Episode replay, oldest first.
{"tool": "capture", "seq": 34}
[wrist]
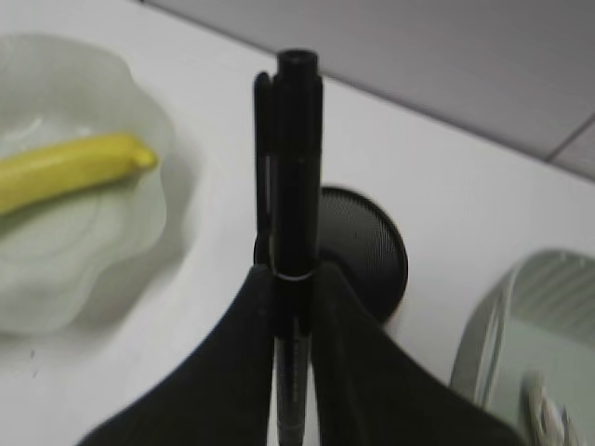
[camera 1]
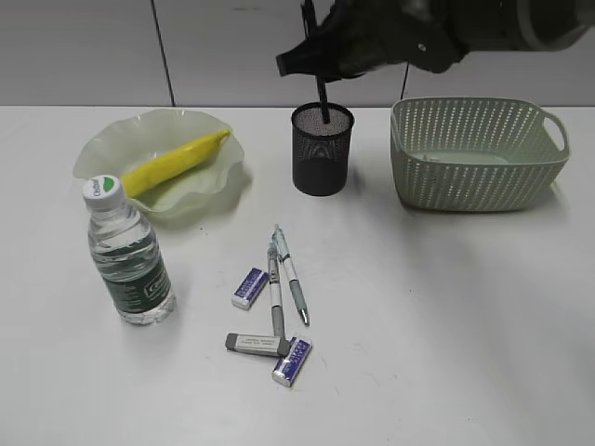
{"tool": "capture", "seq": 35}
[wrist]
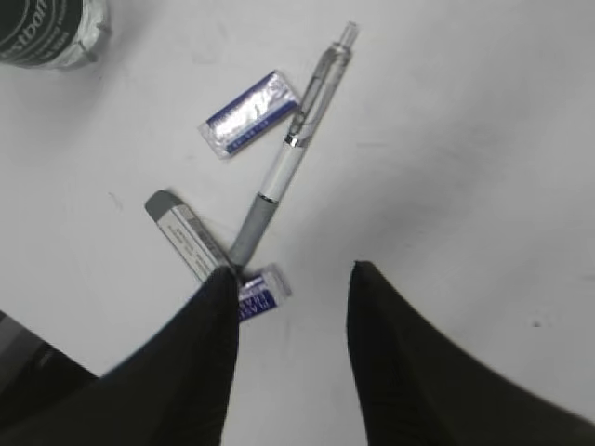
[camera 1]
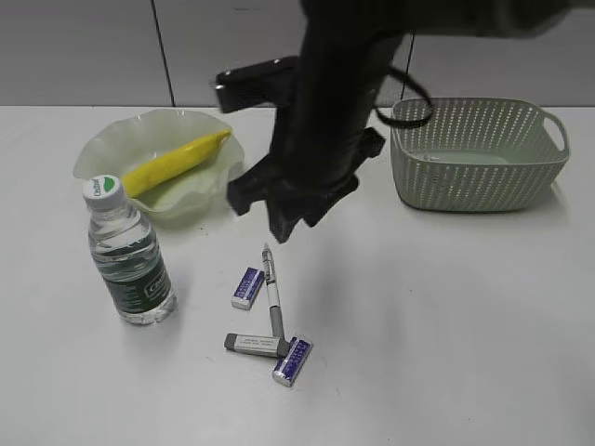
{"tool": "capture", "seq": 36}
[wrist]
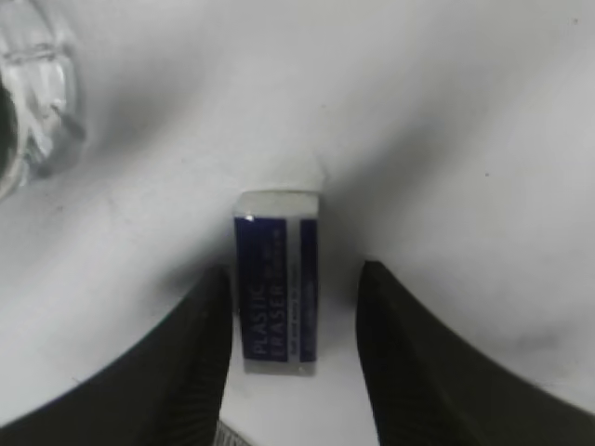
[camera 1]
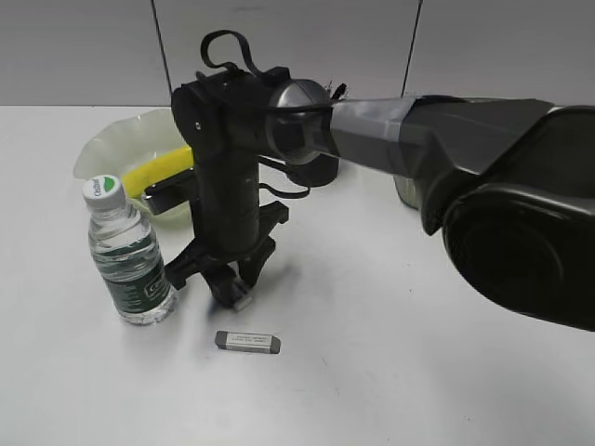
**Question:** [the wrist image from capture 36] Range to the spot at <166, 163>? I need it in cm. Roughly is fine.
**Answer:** 11

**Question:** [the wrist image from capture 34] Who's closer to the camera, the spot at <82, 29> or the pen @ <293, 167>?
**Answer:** pen @ <293, 167>

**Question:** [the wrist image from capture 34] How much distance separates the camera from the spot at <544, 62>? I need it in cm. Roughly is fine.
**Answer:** 32

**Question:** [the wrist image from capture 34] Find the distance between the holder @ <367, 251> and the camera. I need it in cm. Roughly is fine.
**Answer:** 24

